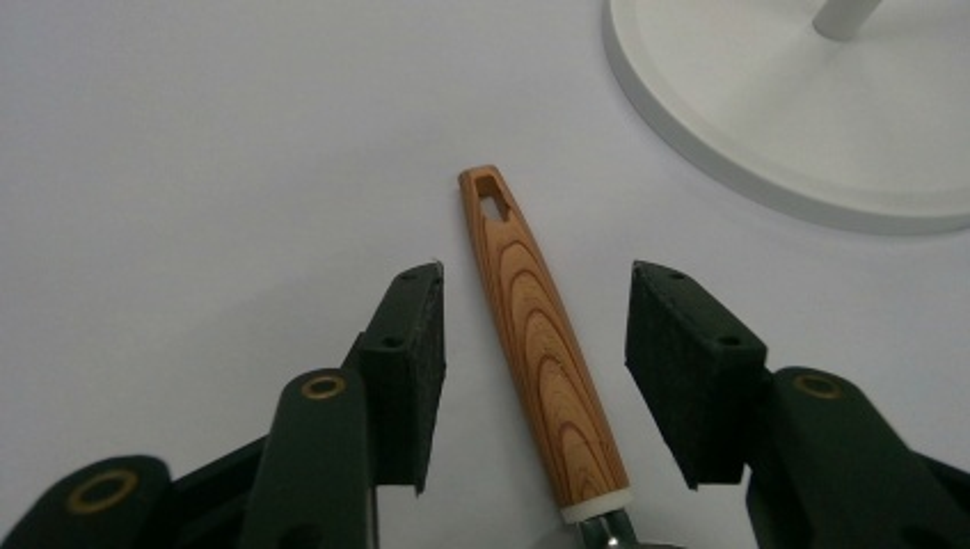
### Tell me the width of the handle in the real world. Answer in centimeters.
2.1

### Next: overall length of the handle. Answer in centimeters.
11.7

